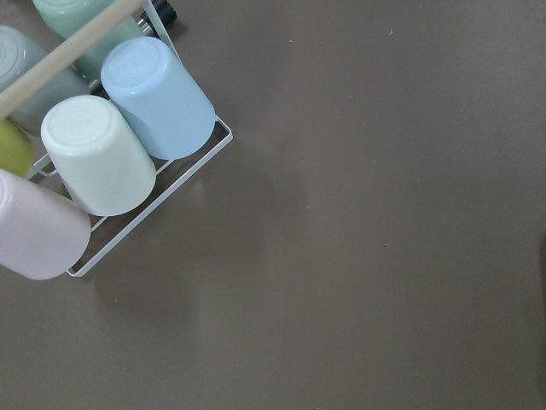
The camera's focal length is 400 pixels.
Prompt: Judge whether pixel column 308, row 23 lies more than 200 millimeters away from the camera. Reply YES or NO.
Response: YES

Prompt: Now find how far pixel column 189, row 186 is from pixel column 442, row 23. I need it in mm.
Response: 354 millimeters

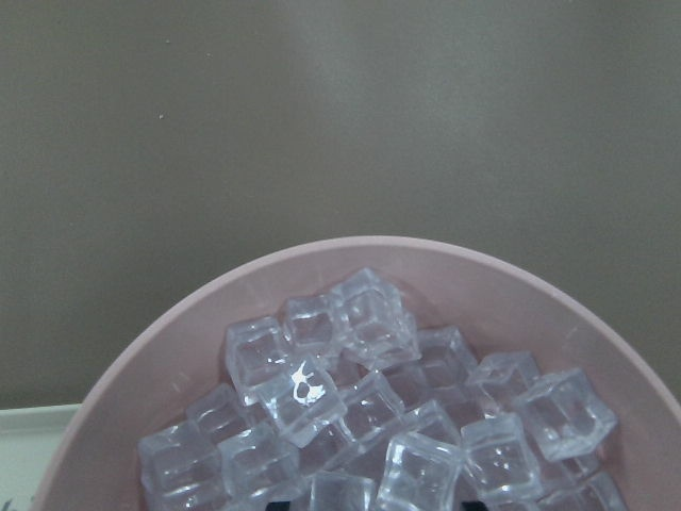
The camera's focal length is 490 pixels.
Prompt: Judge whether pixel column 611, row 449 lies more than 300 millimeters away from the camera. Reply YES or NO.
Response: NO

Prompt: Now find how far pixel column 519, row 262 is from pixel column 409, row 130. I need it in mm.
Response: 101 millimeters

